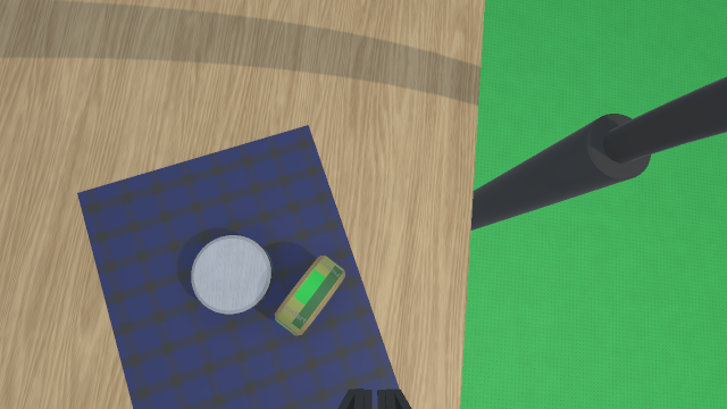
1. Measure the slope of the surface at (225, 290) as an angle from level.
About 0 degrees
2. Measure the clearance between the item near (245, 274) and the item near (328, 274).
About 2.2 cm
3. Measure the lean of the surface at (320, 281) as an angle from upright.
About 65 degrees
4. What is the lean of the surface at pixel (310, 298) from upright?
About 89 degrees
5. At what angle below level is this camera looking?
About 78 degrees
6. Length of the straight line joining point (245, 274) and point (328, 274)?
About 9.7 cm
